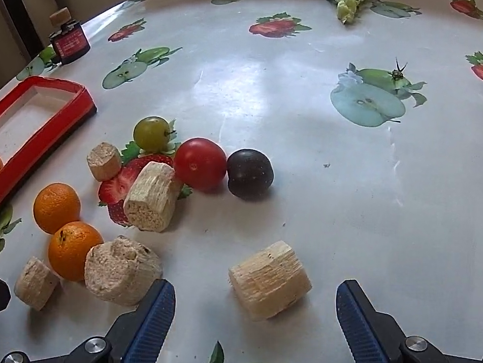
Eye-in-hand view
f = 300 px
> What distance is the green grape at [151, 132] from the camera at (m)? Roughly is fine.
0.20 meters.
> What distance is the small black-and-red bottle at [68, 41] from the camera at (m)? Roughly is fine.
0.36 meters.
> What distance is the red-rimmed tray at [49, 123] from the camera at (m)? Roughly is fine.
0.22 meters.
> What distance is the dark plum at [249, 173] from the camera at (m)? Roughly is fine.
0.16 meters.
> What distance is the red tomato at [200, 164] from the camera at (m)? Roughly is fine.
0.17 meters.
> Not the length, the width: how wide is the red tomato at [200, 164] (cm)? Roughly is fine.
3 centimeters.
